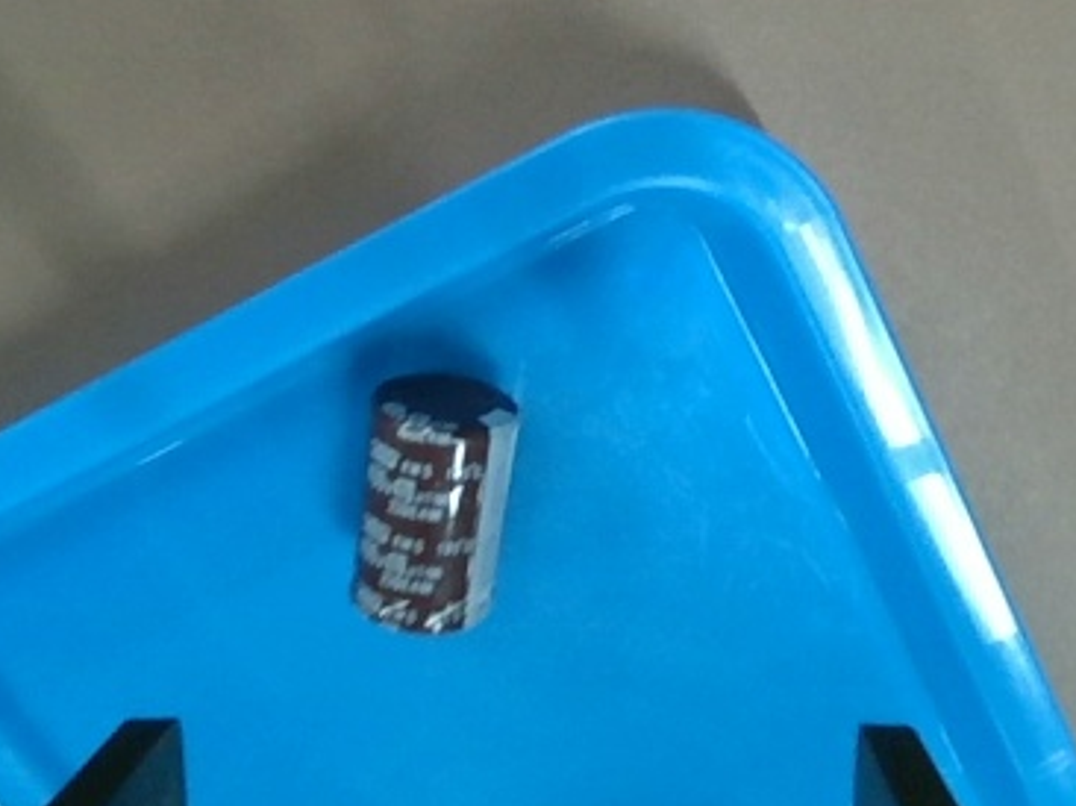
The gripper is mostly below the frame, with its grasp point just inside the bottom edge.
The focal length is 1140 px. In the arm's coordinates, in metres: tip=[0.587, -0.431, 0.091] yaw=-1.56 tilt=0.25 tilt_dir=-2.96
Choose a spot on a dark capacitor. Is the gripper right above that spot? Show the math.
Dark capacitor: pixel (430, 498)
Spot straight below the gripper: (525, 502)
Offset right in the picture ≈ -0.017 m
Offset up in the picture ≈ 0.015 m
Picture right, in the arm's axes = (cos(yaw), sin(yaw)) = (cos(-1.56), sin(-1.56)) = (0.011, -1.000)
Picture up, in the arm's axes = (-sin(yaw), cos(yaw)) = (1.000, 0.011)
Move = offset right × picture right + offset up × picture up = -0.017 × (0.011, -1.000) + 0.015 × (1.000, 0.011) = (0.015, 0.017) m
New position = tip + move = (0.587, -0.431) + (0.015, 0.017) = (0.602, -0.414) m
Distance to move = √(0.015² + 0.017²) = 0.023 m
Lined up (within 0.02 m)? 0.023 ≥ 0.02, so no
